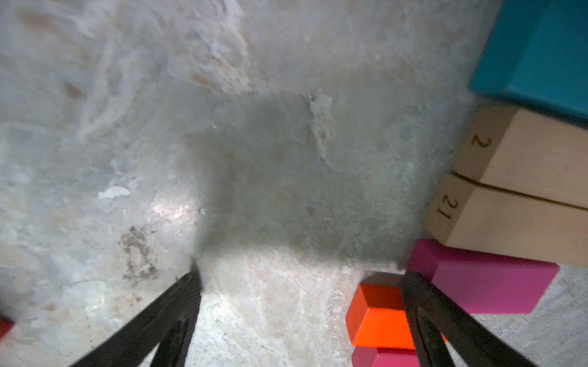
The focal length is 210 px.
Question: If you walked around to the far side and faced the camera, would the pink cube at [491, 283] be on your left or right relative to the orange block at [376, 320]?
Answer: left

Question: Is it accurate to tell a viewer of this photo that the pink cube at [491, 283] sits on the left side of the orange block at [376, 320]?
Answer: no

